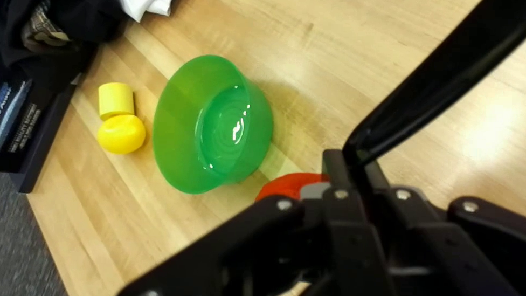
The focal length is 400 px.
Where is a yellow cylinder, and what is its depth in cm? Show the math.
Position in the image: (116, 99)
Edges: (113, 82), (117, 115)
Apparent size = sqrt((117 - 113)^2 + (115 - 82)^2) = 33 px
Real size ≈ 3.9 cm
Distance = focal length * real size / apparent size = 400 * 3.9 / 33 = 47.3 cm
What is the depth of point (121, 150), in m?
0.436
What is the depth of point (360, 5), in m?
0.317
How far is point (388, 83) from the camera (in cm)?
29.3
